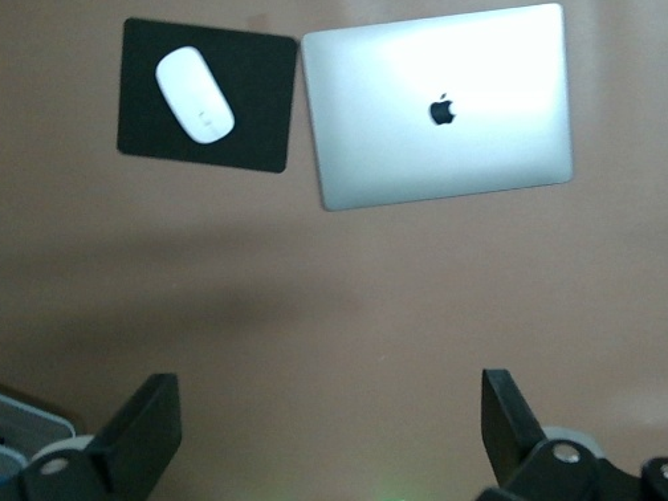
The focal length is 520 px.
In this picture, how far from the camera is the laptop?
Depth: 0.607 m.
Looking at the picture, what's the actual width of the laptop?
Just about 0.209 m.
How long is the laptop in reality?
0.304 m end to end.
